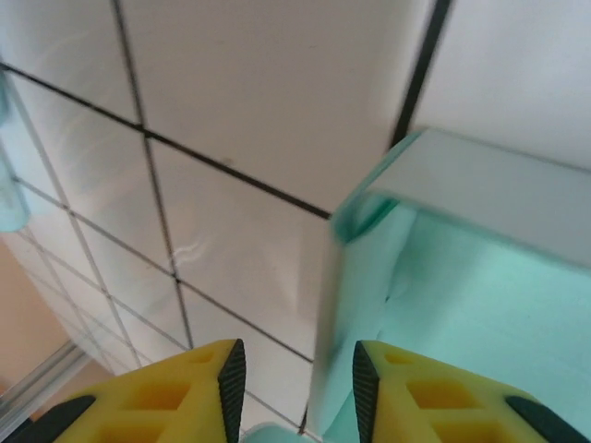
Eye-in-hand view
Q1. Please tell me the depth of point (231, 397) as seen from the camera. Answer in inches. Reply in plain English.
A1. In camera coordinates, point (231, 397) has a depth of 3.3 inches.

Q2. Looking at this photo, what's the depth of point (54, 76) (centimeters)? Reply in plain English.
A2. Point (54, 76) has a depth from the camera of 16.1 centimeters.

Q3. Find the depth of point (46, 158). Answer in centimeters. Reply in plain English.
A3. In camera coordinates, point (46, 158) has a depth of 21.9 centimeters.

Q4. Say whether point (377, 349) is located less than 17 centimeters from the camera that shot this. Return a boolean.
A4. True

